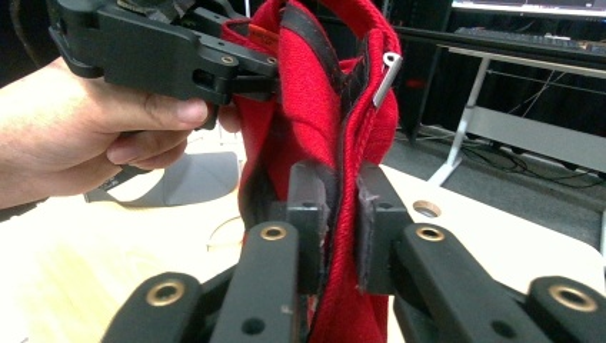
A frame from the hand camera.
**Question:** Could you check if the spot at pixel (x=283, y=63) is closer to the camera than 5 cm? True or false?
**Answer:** false

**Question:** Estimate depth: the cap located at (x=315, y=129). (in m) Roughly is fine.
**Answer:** About 0.09 m.

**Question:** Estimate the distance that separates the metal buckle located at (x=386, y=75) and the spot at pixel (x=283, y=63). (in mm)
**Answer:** roughly 32 mm

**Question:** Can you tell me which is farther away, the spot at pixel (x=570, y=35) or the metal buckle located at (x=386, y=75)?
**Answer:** The spot at pixel (x=570, y=35).

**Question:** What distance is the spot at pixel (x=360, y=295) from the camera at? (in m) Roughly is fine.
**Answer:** Roughly 0.09 m.

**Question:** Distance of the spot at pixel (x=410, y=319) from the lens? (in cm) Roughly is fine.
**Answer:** Estimated at 7 cm.

